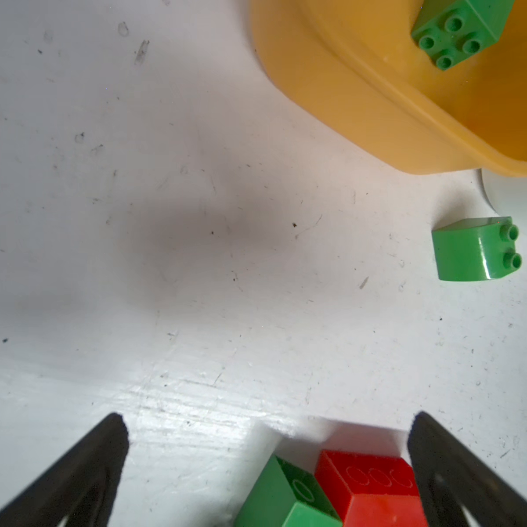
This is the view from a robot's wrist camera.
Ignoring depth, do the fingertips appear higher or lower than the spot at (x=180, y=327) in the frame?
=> lower
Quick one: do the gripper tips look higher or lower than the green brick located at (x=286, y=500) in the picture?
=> higher
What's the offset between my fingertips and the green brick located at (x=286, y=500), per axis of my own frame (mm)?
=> 11 right / 72 down / 16 forward
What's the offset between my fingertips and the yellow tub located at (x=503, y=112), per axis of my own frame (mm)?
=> 132 right / 81 up / 115 forward
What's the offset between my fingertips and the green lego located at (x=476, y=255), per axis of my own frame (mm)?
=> 126 right / 10 up / 94 forward
